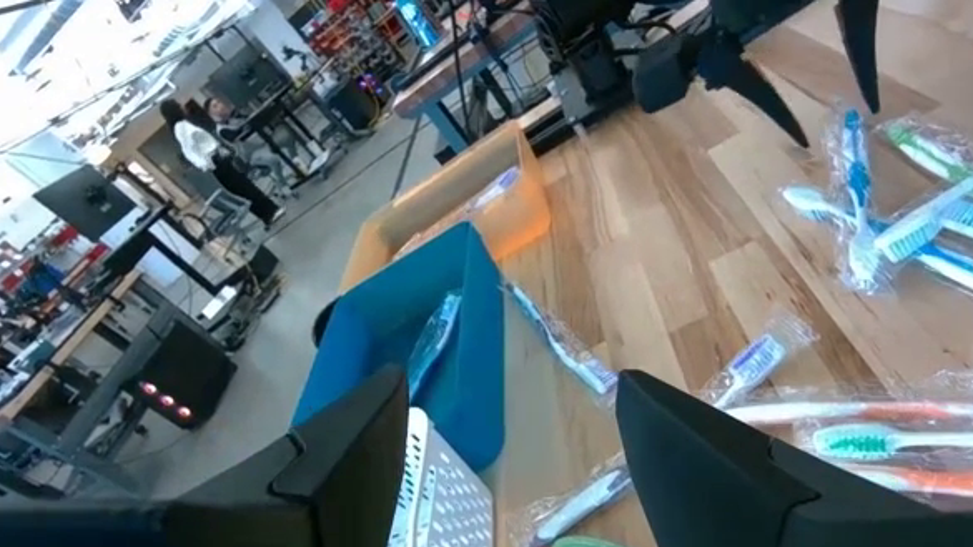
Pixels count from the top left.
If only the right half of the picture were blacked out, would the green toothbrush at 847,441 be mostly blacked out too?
Yes

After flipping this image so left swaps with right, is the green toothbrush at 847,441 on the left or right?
Left

